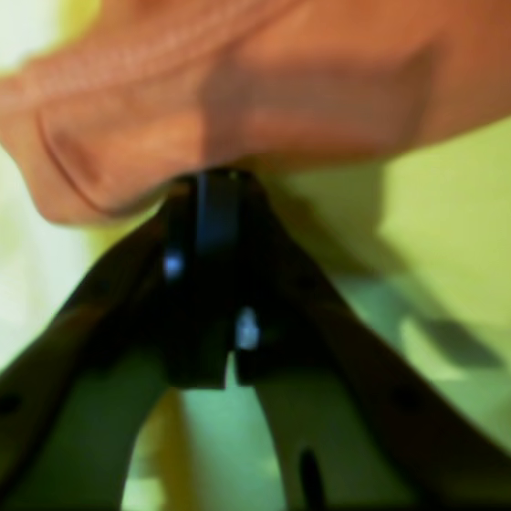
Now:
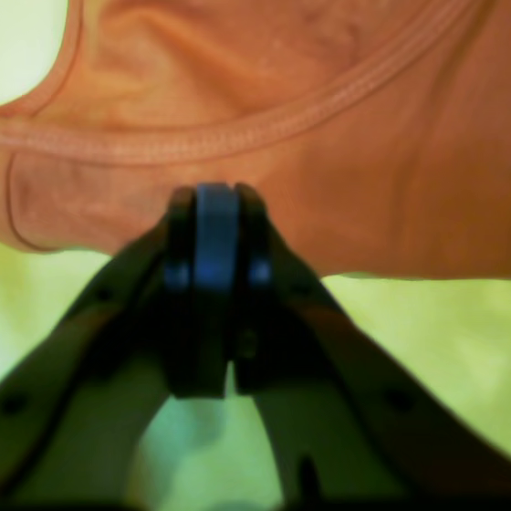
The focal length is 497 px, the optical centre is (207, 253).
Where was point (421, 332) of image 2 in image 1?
out of view
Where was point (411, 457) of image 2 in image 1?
on the gripper
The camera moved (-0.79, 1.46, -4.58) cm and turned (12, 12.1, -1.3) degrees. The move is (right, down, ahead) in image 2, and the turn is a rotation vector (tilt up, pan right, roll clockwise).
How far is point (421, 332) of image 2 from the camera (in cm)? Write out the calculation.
Match in image 1: out of view, so can't triangulate
Depth ≈ 17.8 cm
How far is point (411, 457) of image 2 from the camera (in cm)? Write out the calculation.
Match in image 1: it moves with the camera, so can't triangulate
Depth ≈ 5.5 cm
